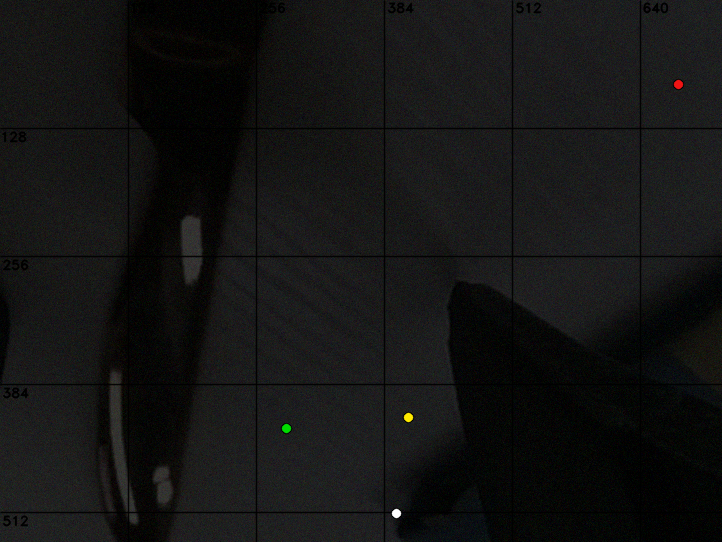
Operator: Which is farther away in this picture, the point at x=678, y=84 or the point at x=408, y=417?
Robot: point at x=408, y=417
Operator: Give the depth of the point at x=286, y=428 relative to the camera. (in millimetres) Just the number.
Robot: 171
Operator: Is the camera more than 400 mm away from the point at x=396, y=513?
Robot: nope
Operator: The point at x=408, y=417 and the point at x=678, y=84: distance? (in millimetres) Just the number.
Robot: 77
